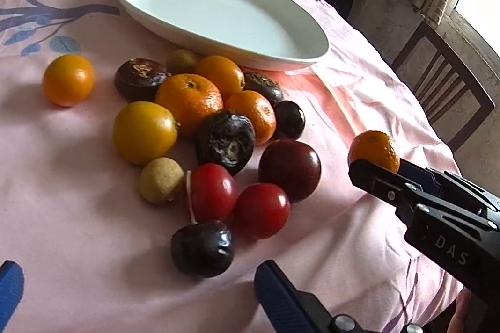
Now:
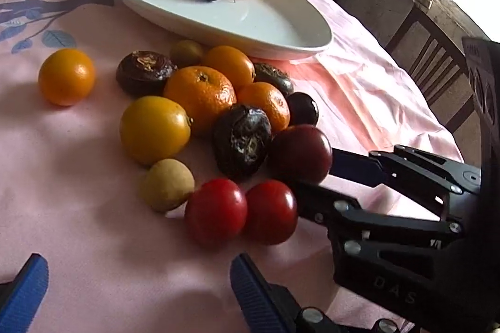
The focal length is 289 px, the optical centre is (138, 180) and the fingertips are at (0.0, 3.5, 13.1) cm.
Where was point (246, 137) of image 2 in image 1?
[225, 139]
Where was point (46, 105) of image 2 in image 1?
[48, 105]
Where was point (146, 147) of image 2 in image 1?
[136, 147]
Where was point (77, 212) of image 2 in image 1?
[70, 201]
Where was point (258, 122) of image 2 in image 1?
[240, 128]
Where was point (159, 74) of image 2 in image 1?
[153, 80]
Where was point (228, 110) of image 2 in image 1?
[213, 114]
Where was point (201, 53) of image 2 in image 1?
[195, 61]
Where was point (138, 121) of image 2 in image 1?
[129, 124]
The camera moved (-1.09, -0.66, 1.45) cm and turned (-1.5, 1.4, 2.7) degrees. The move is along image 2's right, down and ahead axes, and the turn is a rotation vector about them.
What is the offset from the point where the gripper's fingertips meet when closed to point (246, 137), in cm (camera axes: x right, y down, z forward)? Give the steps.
In image 1: (225, 139)
Lens distortion: small
With the camera's turn undone = (225, 139) rotated by (1.5, -1.4, -2.7) degrees = (216, 128)
Parallax in x = 216 - 246 = -30 px
Pixels from centre = 216 - 138 = 78 px
Depth = (focal length · move right - pixels from centre · move ahead) / parallax = (289 · (-1.09) - 78 · 1.45) / (-30) = (-315.01 - 113.1) / (-30) = -428.11 / (-30) = 14.3 cm
Right of the camera ≈ 5.7 cm
Down from the camera ≈ -2.3 cm
From the fingertips = (right, down, depth) - fingertips = (5.7, -2.3, 14.3) - (0.0, 3.5, 13.1) = (5.7, -5.8, 1.2) cm
Would closing now pinch that exact spot? no
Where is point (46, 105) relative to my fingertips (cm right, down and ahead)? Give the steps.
In image 1: (48, 105)
Lens distortion: small
With the camera's turn undone = (48, 105) rotated by (1.5, -1.4, -2.7) degrees = (36, 101)
Parallax in x = 36 - 46 = -10 px
Pixels from centre = 36 - 138 = -102 px
Depth = (focal length · move right - pixels from centre · move ahead) / parallax = (289 · (-1.09) - (-102) · 1.45) / (-10) = (-315.01 - (-147.9)) / (-10) = -167.11 / (-10) = 16.7 cm
Right of the camera ≈ -5.7 cm
Down from the camera ≈ -4.6 cm
From the fingertips = (right, down, depth) - fingertips = (-5.7, -4.6, 16.7) - (0.0, 3.5, 13.1) = (-5.7, -8.1, 3.6) cm
Would closing now pinch that exact spot? no
